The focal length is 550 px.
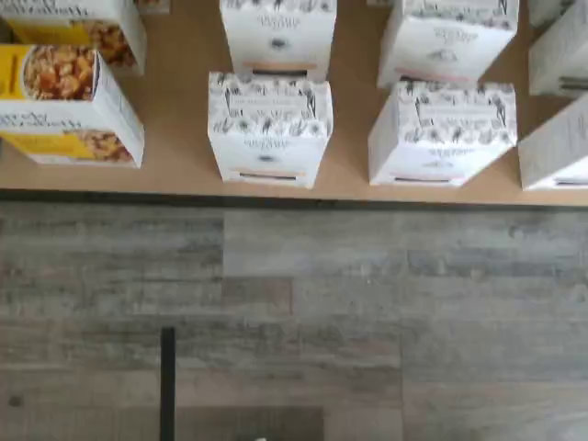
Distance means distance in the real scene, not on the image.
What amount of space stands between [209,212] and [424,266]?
0.317 meters

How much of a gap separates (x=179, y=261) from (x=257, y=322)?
139mm

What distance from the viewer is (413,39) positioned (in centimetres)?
62.2

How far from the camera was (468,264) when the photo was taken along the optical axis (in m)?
0.793

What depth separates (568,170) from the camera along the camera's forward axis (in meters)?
0.642

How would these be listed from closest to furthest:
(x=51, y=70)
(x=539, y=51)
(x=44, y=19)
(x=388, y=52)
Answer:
1. (x=51, y=70)
2. (x=44, y=19)
3. (x=388, y=52)
4. (x=539, y=51)

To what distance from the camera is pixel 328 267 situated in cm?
78.3

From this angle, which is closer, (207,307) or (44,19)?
(44,19)

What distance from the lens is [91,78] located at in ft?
1.733

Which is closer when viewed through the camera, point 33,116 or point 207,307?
point 33,116

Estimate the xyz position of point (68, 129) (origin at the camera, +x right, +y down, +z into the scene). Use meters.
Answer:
(-0.244, -0.106, 0.584)

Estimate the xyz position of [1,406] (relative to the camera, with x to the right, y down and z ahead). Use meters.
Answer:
(-0.393, 0.230, 0.728)

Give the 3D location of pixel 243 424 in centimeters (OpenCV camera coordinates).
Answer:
(-7.8, 25.6, 73.7)

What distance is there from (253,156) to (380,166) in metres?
0.152

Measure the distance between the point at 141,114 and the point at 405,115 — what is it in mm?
363

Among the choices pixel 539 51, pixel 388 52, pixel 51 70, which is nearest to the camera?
pixel 51 70

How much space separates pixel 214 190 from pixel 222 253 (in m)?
0.102

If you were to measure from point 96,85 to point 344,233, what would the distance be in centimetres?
39.5

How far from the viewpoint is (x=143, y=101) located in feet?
2.413

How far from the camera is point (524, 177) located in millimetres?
734

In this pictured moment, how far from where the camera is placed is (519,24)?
2.579 feet

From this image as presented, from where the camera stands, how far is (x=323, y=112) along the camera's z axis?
1.804 ft

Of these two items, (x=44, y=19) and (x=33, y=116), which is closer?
(x=33, y=116)
